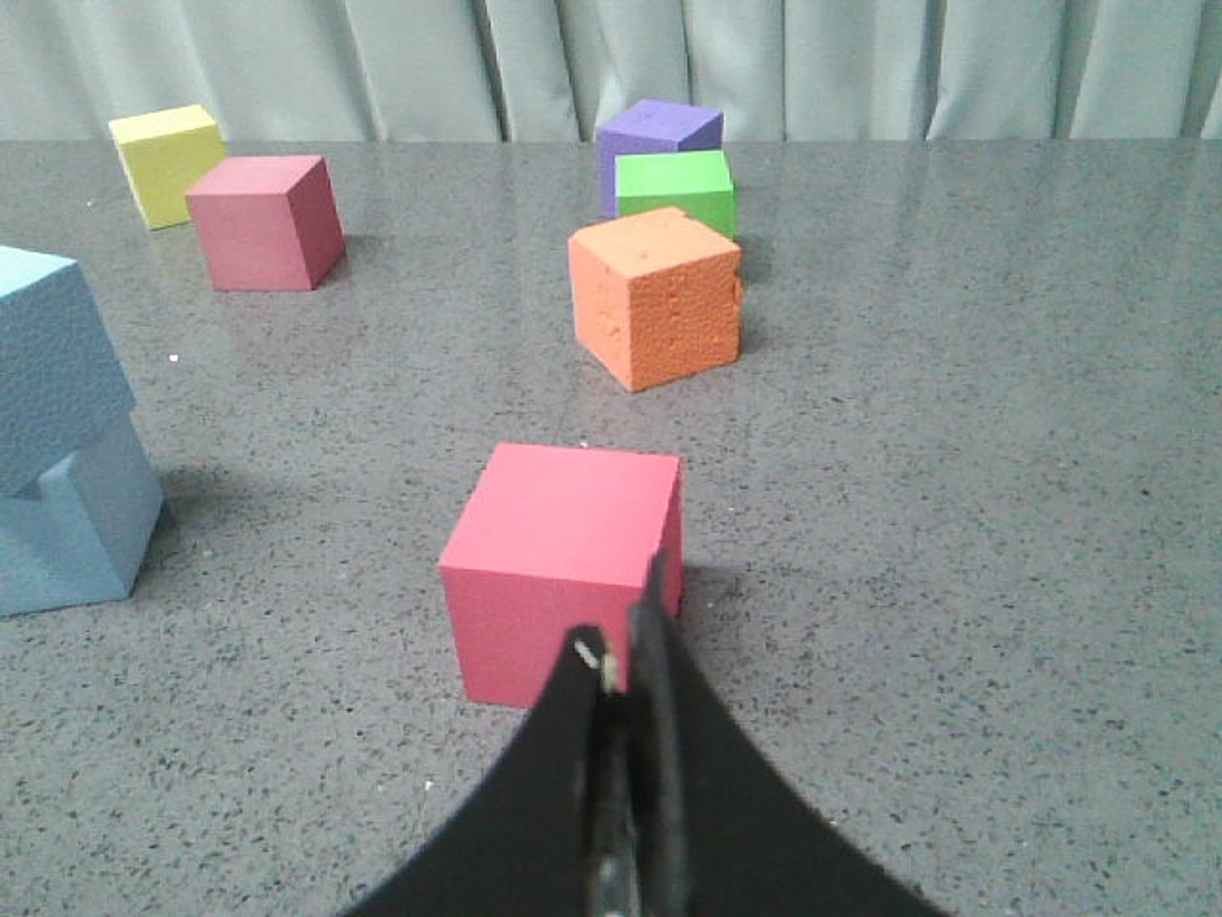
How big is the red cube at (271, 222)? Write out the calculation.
True span: about 8.2 cm
Opposite edges: (196, 225), (339, 221)
Span in pixels = sqrt((339 - 196)^2 + (225 - 221)^2) = 143 px
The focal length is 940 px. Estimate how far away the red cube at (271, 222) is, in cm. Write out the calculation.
Distance from the camera = focal length * true span / span in pixels = 940 * 8.2 / 143 = 53.9 cm
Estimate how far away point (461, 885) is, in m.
0.065
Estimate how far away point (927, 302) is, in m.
0.502
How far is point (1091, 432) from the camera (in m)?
0.401
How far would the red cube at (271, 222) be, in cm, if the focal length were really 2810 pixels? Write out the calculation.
Distance from the camera = focal length * true span / span in pixels = 2810 * 8.2 / 143 = 161.1 cm
